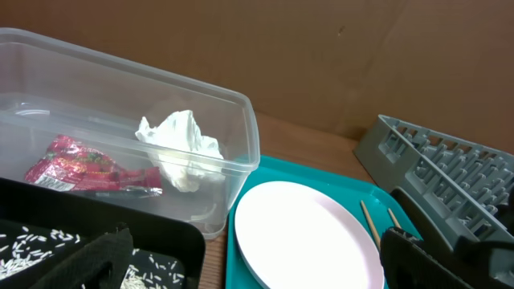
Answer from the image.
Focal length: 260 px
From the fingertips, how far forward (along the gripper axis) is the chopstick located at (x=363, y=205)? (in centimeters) I'd say 27.8 cm.
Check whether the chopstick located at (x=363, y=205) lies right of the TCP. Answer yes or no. Yes.
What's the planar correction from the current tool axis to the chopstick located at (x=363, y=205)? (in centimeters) Shift 17.7 cm to the right and 21.0 cm down.
